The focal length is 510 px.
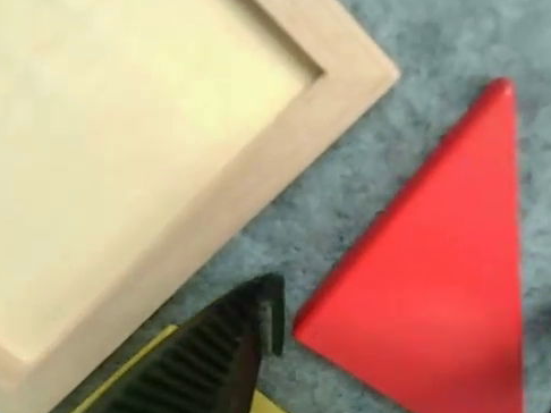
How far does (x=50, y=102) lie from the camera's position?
10.1 cm

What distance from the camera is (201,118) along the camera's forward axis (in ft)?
0.325

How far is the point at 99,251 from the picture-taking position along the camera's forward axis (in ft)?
0.375

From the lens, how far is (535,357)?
0.118 metres

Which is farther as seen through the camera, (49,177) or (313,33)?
(49,177)

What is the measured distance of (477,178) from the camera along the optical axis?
0.093 metres

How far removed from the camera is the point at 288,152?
9.4 centimetres

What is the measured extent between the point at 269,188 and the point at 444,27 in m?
0.044

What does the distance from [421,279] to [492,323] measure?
0.74 inches

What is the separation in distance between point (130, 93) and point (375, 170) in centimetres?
5.0

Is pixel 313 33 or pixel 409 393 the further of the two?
pixel 409 393

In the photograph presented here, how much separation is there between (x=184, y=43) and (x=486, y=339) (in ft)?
0.279

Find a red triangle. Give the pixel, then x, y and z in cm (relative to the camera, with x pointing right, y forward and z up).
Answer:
(440, 280), at (3.3, 10.2, -1.5)

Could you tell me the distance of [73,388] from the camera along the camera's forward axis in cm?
12.2

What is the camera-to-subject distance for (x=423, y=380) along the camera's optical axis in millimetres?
111

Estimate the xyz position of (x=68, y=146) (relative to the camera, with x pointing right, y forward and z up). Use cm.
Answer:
(-4.1, 10.5, 1.2)

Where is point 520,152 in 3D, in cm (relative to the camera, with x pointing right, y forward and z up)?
(4.9, 9.9, 1.1)
